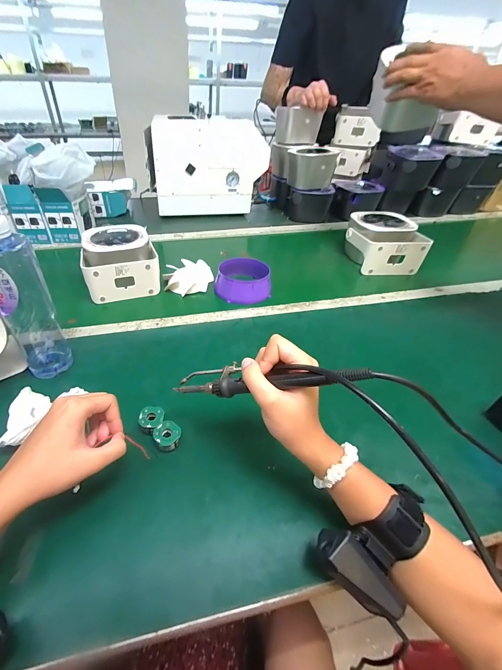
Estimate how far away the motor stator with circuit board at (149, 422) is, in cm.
37.0
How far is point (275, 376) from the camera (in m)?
0.27
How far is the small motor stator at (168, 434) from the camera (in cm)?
35.4
